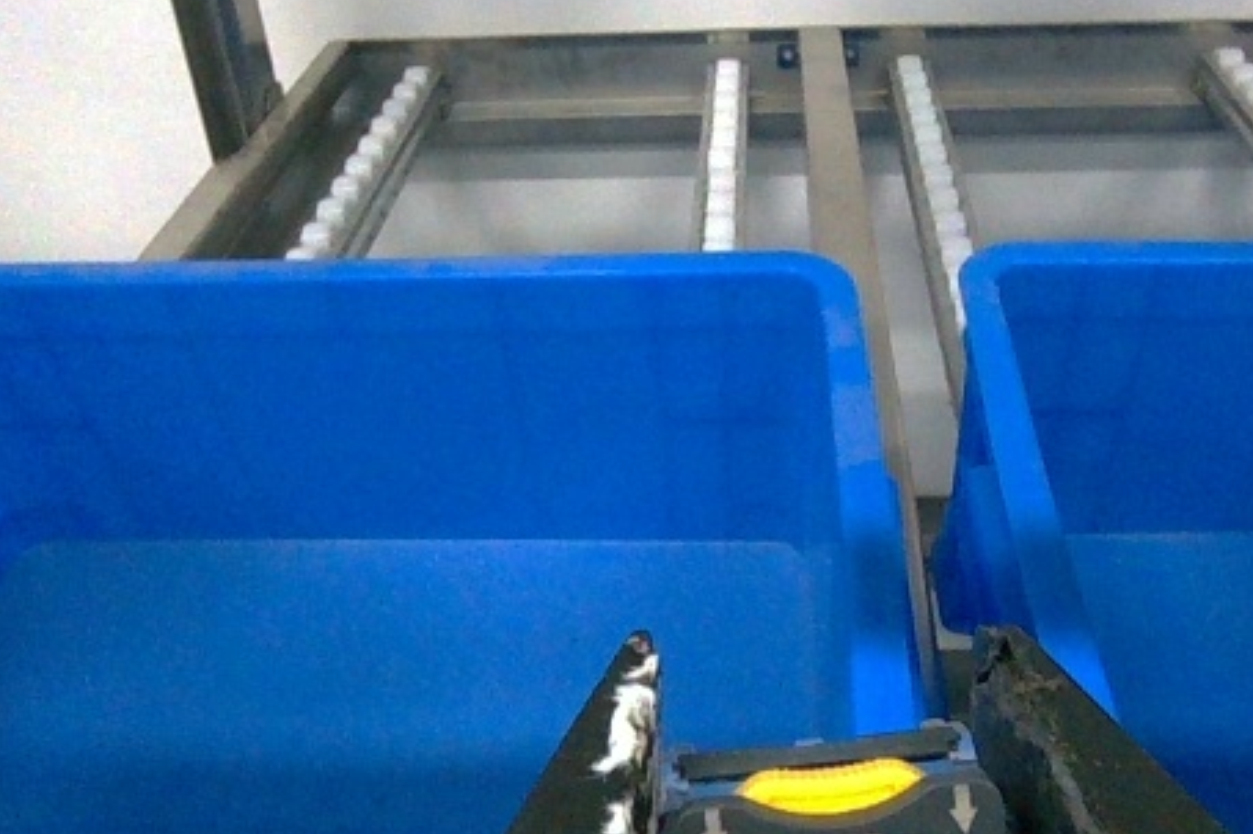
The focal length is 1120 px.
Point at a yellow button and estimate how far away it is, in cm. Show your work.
Position in the image: (846, 788)
Opposite edges: (745, 796), (915, 782)
Apparent size = √((915 − 745)² + (796 − 782)²) = 171 px
Actual size ≈ 1.3 cm
Depth = focal length × actual size / apparent size = 1120 × 1.3 / 171 = 8.5 cm
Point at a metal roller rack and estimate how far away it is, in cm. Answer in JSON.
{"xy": [307, 177], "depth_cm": 89.6}
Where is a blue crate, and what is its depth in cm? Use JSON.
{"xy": [235, 576], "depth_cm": 51.9}
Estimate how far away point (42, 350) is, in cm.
46.8
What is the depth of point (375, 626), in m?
0.496
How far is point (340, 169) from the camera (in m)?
0.923
